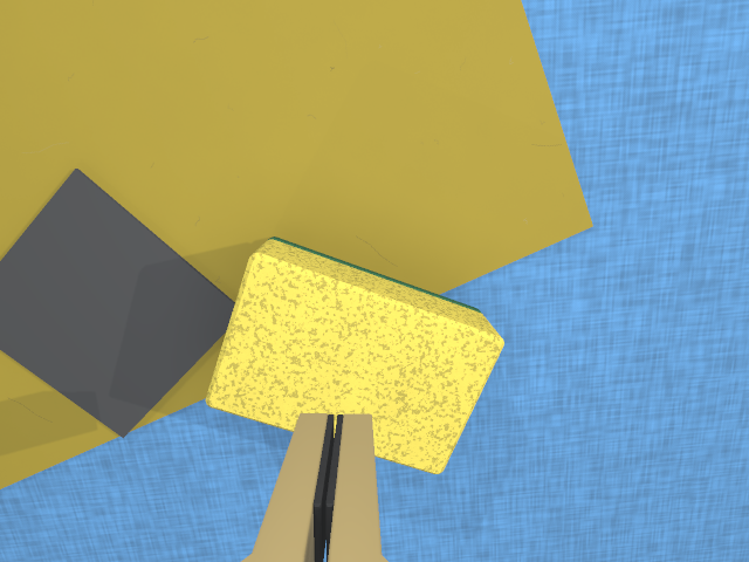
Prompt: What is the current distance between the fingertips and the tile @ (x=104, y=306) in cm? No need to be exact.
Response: ~14 cm

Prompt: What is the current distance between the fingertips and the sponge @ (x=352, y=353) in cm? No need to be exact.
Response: ~4 cm

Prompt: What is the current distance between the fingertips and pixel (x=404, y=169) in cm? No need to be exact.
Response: ~12 cm

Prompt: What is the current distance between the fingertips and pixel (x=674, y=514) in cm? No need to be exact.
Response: ~24 cm

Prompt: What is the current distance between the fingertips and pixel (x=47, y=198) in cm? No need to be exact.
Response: ~17 cm

